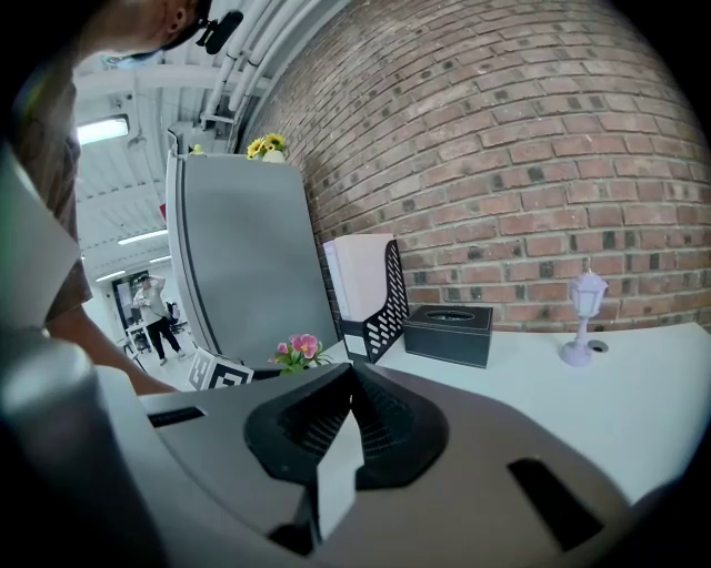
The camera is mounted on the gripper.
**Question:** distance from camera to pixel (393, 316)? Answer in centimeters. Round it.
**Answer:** 50 cm

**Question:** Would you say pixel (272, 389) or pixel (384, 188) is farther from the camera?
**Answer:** Pixel (384, 188)

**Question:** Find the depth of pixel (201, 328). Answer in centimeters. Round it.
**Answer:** 40 cm

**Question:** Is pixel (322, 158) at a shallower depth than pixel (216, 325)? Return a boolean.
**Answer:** False

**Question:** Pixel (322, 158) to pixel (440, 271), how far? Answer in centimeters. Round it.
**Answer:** 71 cm

